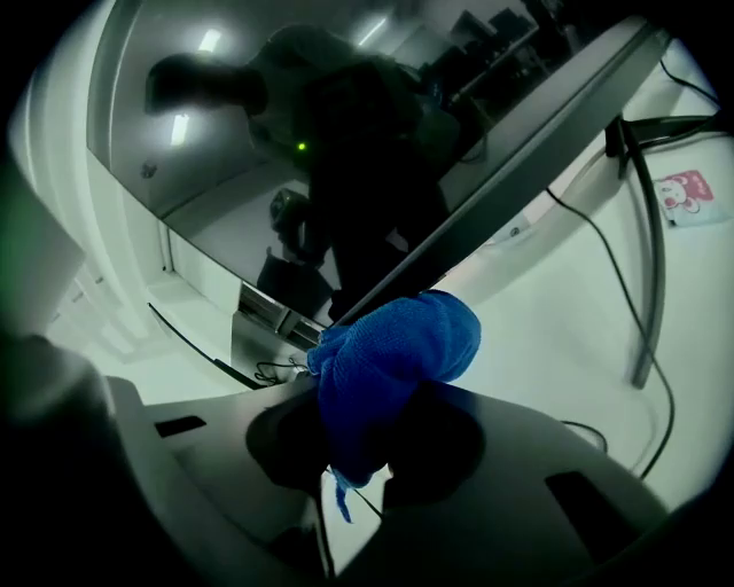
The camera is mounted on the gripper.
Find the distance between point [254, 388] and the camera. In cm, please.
approx. 34.7 cm
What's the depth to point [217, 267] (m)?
approx. 0.705 m
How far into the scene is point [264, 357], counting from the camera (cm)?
approx. 43.8 cm
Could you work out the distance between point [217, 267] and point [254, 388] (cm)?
approx. 68.8 cm
